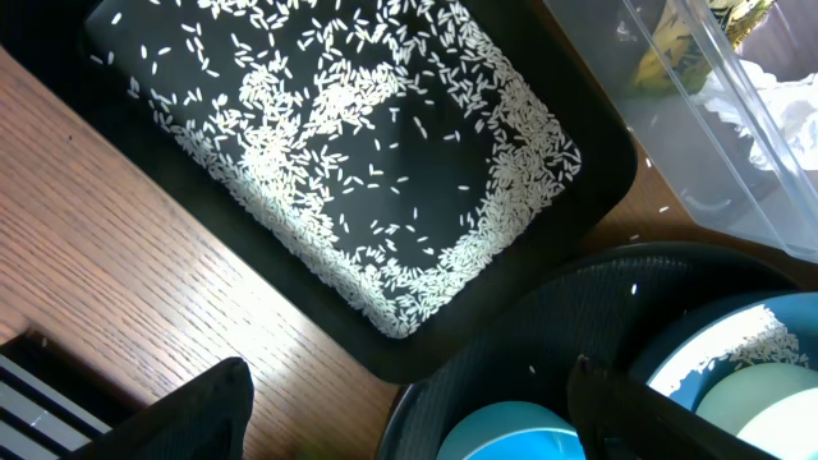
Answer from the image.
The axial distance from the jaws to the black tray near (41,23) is 15 centimeters.
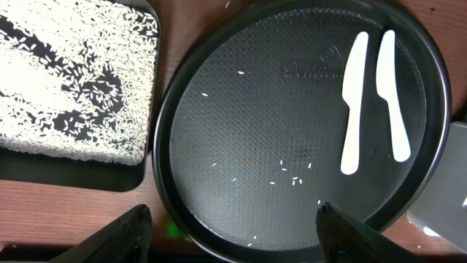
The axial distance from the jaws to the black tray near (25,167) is 13 centimeters.
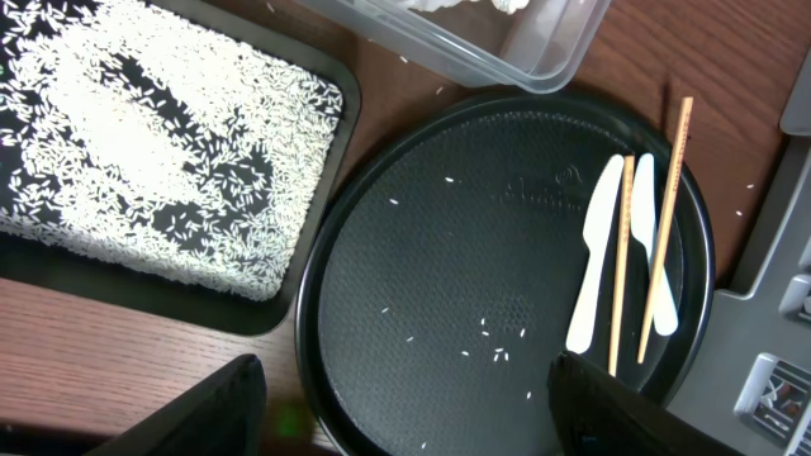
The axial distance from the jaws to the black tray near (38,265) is 15 centimeters.
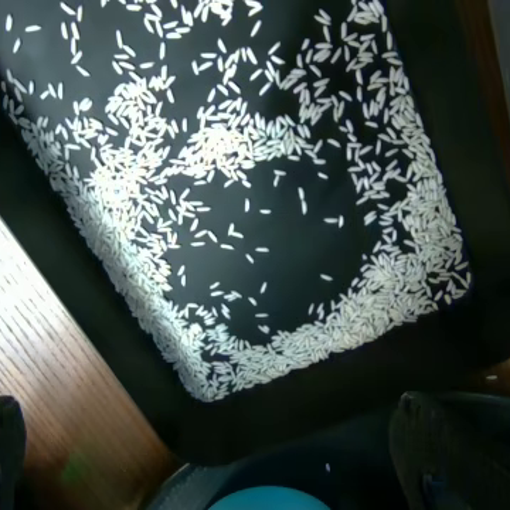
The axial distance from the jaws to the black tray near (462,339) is 12 centimeters.
